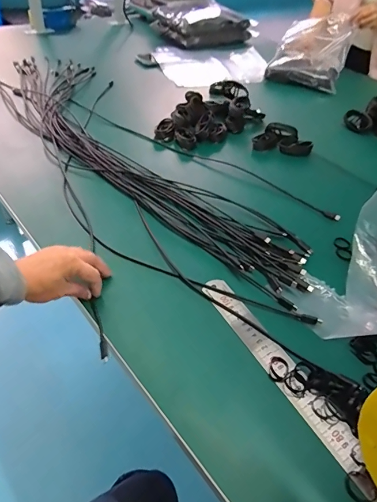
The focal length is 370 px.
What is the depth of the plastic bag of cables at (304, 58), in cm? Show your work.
Endpoints: (341, 13), (316, 90)
Real span ≈ 25.5 cm
Apparent span = √((341 - 316)² + (90 - 13)²) = 81 px
Distance = focal length × real span / apparent span = 370 × 25.5 / 81 = 116.5 cm
